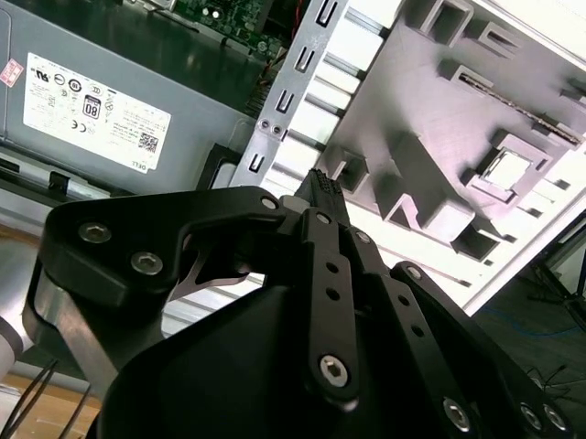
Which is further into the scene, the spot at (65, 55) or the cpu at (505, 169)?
The cpu at (505, 169)

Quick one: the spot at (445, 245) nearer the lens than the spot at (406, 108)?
Nope

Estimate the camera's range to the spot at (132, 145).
8.3 inches

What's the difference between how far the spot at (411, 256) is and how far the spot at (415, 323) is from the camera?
14.2 inches

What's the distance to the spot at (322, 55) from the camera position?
6.7 inches

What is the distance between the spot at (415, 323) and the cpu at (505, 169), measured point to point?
13.3 inches

